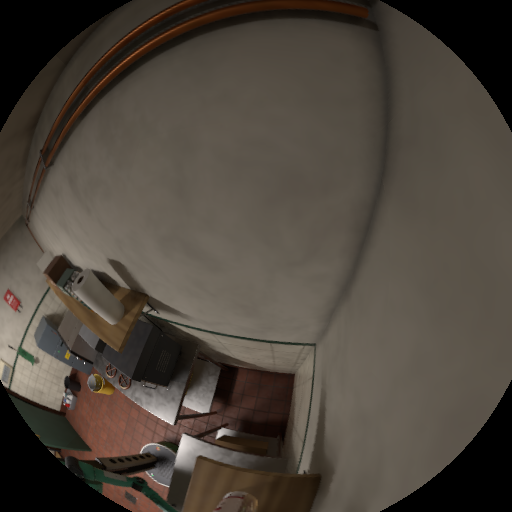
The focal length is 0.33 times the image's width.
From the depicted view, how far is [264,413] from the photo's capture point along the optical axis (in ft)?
3.95

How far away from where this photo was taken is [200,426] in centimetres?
109.4

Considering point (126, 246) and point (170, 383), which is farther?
point (170, 383)

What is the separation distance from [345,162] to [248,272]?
0.930 ft

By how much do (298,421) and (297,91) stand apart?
117.4cm

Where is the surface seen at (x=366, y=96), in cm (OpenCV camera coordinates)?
(13.3, -19.2, 10.9)

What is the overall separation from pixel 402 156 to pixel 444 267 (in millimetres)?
128

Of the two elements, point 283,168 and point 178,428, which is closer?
point 283,168

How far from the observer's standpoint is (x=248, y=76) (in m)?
0.12

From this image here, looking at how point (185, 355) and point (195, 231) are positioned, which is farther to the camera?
point (185, 355)

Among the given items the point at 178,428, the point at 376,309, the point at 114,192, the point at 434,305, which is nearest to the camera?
the point at 434,305

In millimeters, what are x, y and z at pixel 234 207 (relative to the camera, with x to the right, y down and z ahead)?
(-34, -78, 265)

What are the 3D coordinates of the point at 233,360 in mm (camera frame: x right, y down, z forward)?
(-192, 890, 1264)

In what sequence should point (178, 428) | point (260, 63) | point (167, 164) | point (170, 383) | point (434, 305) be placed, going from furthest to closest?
point (178, 428) > point (170, 383) > point (167, 164) > point (260, 63) > point (434, 305)

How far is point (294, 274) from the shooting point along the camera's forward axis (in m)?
0.35

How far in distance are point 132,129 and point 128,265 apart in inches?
17.98

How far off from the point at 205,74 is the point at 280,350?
98.9 cm

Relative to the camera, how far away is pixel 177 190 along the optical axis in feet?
0.84

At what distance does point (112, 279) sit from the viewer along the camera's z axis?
63.2 cm

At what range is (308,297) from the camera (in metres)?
0.40

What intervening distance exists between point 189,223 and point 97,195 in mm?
296

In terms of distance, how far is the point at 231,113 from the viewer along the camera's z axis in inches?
6.40

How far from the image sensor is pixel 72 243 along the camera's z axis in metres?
0.52
